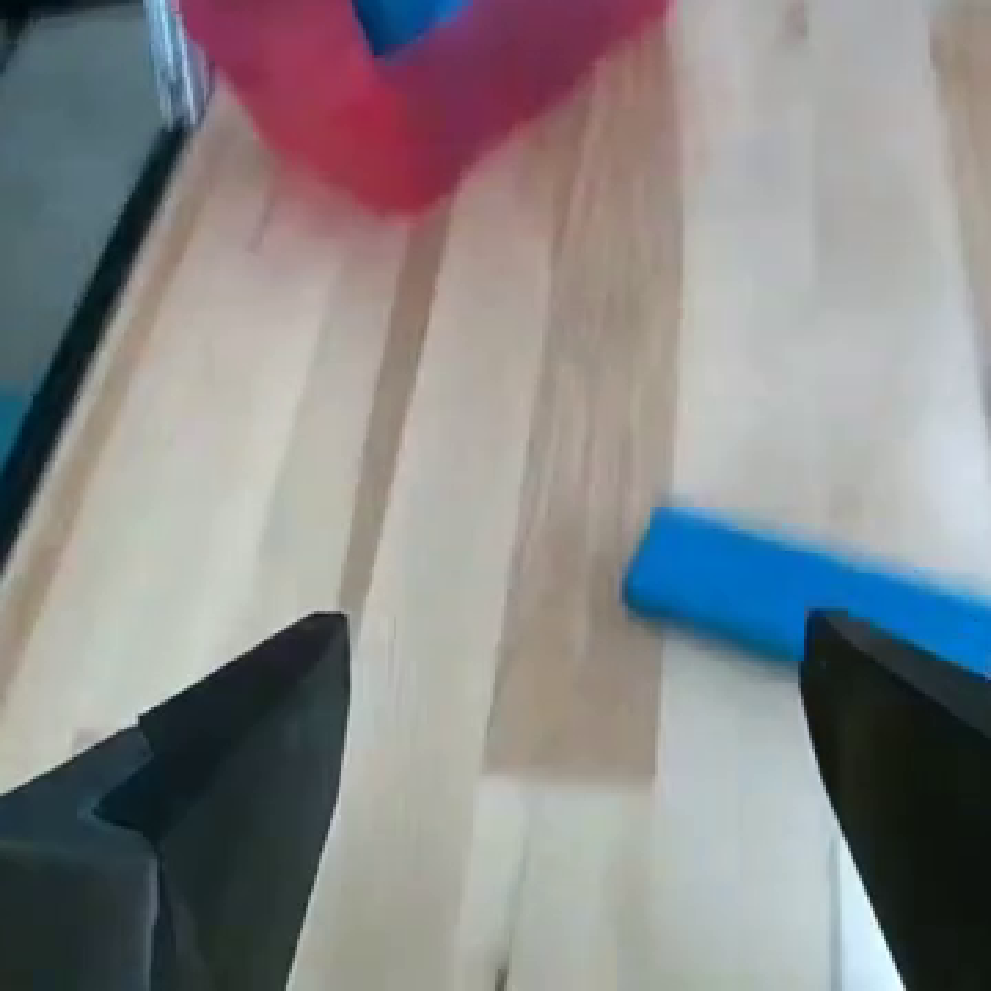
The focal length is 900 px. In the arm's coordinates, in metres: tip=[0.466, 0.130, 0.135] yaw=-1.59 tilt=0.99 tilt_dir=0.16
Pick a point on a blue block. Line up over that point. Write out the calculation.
Blue block: pixel (733, 582)
Where the gripper would land: (669, 876)
Offset right in the picture ≈ 0.026 m
Offset up in the picture ≈ 0.068 m
Picture right, in the arm's axes = (cos(yaw), sin(yaw)) = (cos(-1.59), sin(-1.59)) = (-0.019, -1.000)
Picture up, in the arm's axes = (-sin(yaw), cos(yaw)) = (1.000, -0.019)
Move = offset right * picture right + offset up * picture up = 0.026 * (-0.019, -1.000) + 0.068 * (1.000, -0.019) = (0.068, -0.027) m
New position = tip + move = (0.466, 0.130) + (0.068, -0.027) = (0.534, 0.103) m
Length of the move = sqrt(0.068^2 + (-0.027)^2) = 0.073 m
Already lined up (within 0.02 m)? 0.073 >= 0.02, so no
